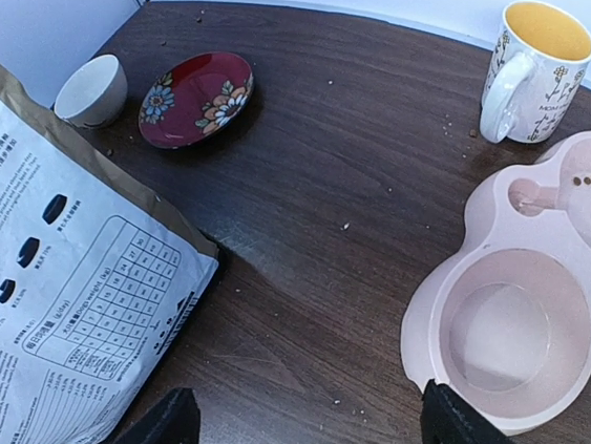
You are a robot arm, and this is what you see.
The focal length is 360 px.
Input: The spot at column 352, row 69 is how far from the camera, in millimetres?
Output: 391 mm
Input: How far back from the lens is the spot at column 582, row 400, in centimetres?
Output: 20.5 cm
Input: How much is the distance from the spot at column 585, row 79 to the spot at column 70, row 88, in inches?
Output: 28.1 in
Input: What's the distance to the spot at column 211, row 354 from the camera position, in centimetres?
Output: 29.6 cm
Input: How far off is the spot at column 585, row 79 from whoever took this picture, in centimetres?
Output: 32.2 cm
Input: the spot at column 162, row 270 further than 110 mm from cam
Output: yep
